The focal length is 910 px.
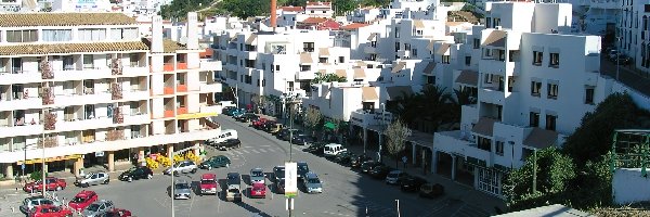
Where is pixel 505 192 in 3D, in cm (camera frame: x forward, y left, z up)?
(3956, -787, -366)

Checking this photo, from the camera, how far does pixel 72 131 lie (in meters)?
54.6

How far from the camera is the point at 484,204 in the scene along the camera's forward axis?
47.2m

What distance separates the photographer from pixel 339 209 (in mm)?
46125

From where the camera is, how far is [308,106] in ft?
236

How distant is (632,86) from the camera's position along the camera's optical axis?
153ft

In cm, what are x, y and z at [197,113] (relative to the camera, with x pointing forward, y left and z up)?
(5997, 842, -32)

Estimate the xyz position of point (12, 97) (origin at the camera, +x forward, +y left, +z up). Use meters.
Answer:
(52.22, 17.99, 0.65)

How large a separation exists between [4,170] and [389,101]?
2646 centimetres

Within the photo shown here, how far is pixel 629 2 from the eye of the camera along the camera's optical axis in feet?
234

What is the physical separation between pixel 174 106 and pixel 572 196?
110ft

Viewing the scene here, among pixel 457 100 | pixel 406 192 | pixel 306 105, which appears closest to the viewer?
pixel 406 192

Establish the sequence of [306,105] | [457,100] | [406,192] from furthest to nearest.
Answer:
[306,105] → [457,100] → [406,192]

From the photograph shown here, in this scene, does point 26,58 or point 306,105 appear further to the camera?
point 306,105

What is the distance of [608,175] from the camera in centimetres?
3164

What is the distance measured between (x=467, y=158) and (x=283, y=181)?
1058 centimetres

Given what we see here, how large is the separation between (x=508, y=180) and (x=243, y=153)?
1077 inches

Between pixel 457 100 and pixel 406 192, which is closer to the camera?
pixel 406 192

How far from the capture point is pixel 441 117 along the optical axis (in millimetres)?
59219

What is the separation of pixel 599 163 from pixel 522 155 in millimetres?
12012

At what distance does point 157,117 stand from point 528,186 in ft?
92.9

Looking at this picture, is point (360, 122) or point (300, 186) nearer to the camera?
point (300, 186)

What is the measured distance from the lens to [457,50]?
64625 mm
